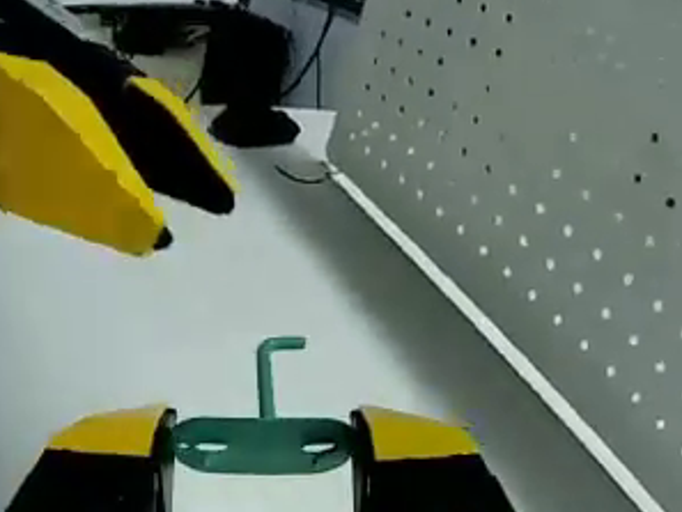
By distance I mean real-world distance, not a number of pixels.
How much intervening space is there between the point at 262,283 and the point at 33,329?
0.500 ft

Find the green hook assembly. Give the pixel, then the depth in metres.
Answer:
(262, 446), 0.108 metres

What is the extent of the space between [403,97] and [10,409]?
14.17 inches

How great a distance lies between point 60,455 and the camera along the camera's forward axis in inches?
3.02

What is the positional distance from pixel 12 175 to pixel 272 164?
1.347ft

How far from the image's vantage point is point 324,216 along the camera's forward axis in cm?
41.9

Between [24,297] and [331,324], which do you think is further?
[331,324]

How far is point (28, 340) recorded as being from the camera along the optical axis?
217 millimetres

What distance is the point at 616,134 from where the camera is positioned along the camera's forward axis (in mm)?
248

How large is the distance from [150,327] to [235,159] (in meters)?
0.241

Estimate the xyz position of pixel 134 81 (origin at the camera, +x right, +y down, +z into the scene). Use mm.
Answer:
(-58, -49, 123)

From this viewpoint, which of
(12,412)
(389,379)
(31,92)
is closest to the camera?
(31,92)

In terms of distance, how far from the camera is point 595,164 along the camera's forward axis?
263mm

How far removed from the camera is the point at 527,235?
31.3 cm

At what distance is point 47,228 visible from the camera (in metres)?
0.290

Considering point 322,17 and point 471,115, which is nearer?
point 471,115

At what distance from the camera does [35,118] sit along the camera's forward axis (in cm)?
6.7

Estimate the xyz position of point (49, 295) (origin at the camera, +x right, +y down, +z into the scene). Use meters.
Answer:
(-0.168, 0.028, 0.248)
